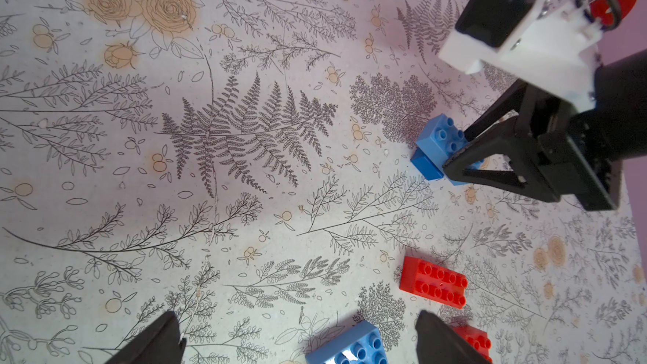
is the long blue lego brick left of the jaws
no
To aim straight at the long blue lego brick, how far up or down in the end effector's frame should the gripper travel? Measure in cm.
1.9 up
Robot self-check: advance 30 centimetres in gripper direction; still short of the long blue lego brick?
no
